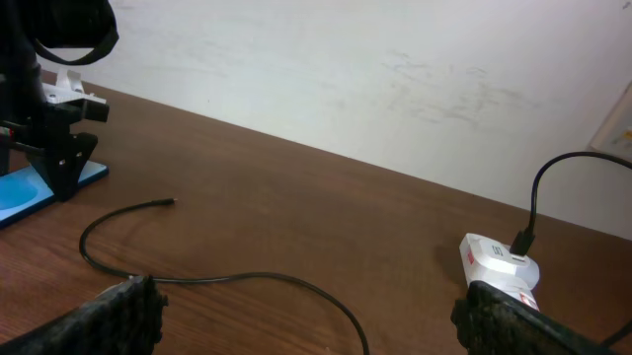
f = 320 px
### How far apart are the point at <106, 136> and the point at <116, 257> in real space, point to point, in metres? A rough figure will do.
0.28 m

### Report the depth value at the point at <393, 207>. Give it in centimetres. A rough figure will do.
50 cm

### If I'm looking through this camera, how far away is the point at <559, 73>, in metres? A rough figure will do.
0.49 m

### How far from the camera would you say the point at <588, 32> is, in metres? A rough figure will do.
0.45 m

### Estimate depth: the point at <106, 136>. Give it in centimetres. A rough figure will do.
51 cm

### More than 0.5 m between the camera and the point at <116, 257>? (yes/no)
No

